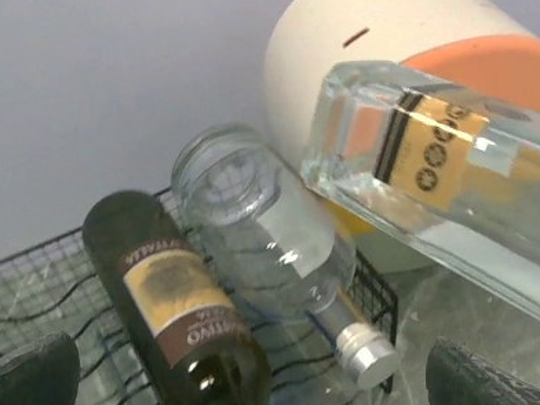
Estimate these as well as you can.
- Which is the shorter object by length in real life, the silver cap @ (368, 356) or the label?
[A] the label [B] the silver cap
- B
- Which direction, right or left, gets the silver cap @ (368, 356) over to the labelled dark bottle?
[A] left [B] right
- A
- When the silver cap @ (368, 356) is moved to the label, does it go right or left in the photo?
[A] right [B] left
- B
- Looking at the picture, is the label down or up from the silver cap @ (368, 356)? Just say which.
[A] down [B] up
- B
